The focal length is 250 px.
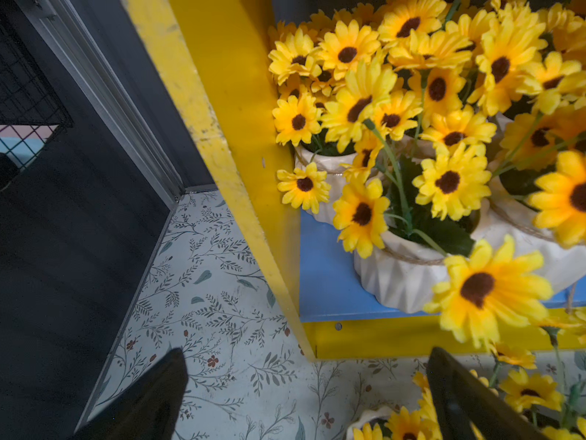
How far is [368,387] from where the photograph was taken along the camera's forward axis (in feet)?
0.954

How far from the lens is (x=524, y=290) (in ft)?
0.251

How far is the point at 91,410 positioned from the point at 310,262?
0.357 metres

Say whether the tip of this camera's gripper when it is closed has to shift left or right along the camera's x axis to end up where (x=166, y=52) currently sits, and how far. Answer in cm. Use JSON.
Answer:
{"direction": "left", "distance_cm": 4.2}

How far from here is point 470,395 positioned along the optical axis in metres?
0.068

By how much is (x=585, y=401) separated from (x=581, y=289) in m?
0.165

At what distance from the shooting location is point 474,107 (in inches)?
5.17

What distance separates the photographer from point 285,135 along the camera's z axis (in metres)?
0.178

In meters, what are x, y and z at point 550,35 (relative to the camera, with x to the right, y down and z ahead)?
(0.159, -0.107, 0.144)

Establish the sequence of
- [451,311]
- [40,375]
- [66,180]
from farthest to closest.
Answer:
1. [66,180]
2. [40,375]
3. [451,311]

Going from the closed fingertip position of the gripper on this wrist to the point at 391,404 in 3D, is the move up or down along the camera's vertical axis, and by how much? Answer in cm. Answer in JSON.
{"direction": "down", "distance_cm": 14.7}

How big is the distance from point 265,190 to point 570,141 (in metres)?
0.151

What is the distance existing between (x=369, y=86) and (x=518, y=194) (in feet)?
0.426

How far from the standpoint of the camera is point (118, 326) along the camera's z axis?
0.452 meters

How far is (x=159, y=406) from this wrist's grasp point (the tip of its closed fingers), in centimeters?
5.0

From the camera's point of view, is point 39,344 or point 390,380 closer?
point 390,380

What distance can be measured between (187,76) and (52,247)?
42.6cm

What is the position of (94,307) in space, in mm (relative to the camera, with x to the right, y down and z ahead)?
(-319, 132, 416)

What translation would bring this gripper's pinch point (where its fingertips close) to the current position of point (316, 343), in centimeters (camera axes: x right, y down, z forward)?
(2.7, 10.2, 22.8)

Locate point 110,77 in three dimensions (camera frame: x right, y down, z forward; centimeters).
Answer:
(-31.9, -23.4, 45.0)

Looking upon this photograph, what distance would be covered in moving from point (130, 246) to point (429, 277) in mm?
531

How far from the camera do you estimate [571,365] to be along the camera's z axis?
26.2 centimetres

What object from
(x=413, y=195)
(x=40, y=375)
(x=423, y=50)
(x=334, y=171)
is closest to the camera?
(x=423, y=50)

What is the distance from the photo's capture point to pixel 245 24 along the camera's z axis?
13.6 centimetres

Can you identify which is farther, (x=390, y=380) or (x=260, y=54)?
(x=390, y=380)

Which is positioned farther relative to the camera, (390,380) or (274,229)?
(390,380)

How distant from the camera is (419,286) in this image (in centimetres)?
16.6
